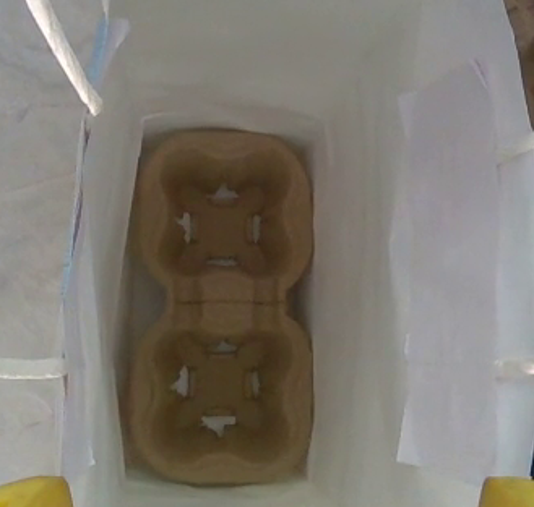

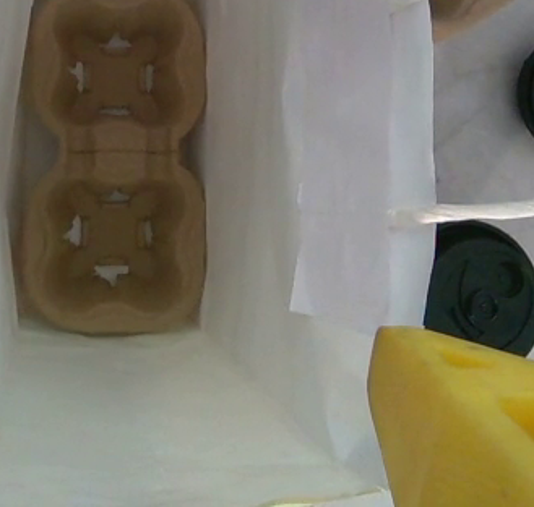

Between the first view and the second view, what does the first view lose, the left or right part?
right

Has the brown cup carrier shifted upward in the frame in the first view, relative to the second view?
no

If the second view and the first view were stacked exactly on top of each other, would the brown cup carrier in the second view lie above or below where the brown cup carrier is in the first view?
above

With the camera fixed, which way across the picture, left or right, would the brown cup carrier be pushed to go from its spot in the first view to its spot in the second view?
left

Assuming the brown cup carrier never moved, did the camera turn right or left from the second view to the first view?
left

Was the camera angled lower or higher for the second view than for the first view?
lower

